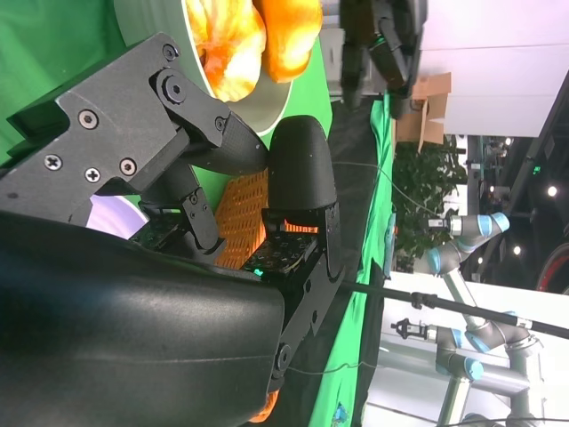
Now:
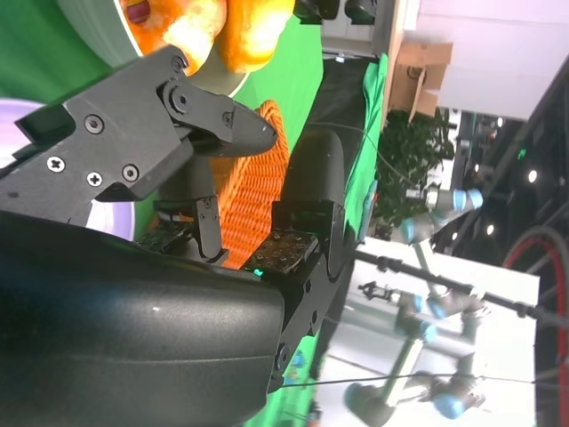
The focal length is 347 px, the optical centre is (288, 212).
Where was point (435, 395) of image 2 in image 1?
out of view
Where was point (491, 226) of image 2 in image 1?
[517, 247]
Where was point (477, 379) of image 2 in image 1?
[538, 421]
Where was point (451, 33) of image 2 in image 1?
[448, 64]
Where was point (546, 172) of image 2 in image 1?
[565, 185]
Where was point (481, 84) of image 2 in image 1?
[485, 108]
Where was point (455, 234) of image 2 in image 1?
[480, 259]
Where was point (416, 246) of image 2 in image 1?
[445, 277]
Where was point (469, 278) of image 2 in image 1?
[505, 305]
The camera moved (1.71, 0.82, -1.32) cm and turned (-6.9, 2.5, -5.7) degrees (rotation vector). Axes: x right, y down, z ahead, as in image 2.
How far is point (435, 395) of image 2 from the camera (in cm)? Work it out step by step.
Match in image 1: out of view, so can't triangulate
Depth by eye ≈ 151.7 cm
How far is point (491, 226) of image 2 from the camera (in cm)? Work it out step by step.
Match in image 1: (517, 247)
Lens distortion: small
With the camera's turn undone = (517, 247) rotated by (6.9, -2.5, 5.7) degrees = (492, 226)
Parallax in x = 492 - 491 = 1 px, too small to triangulate
Depth by eye ≈ 553.0 cm
